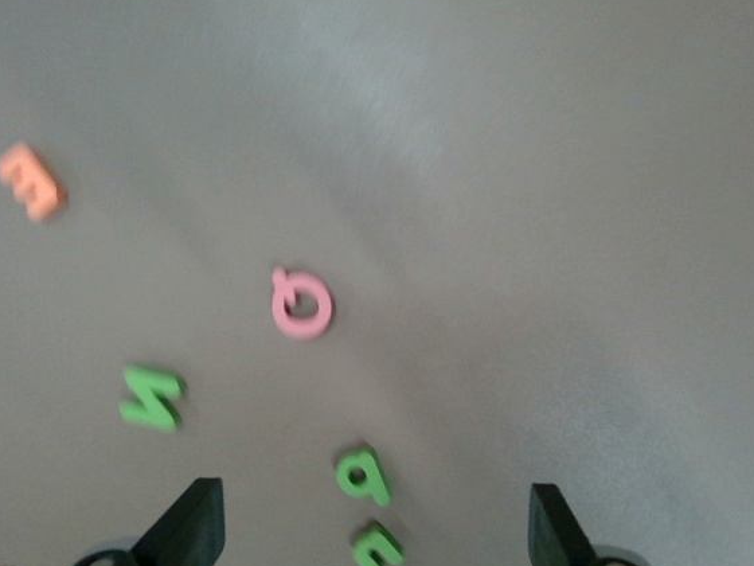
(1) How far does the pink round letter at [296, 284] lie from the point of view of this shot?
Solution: I'd estimate 27.8 centimetres.
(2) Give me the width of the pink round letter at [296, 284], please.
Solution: Maybe 3.3 centimetres.
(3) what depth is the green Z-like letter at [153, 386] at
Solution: 29.1 centimetres or so.
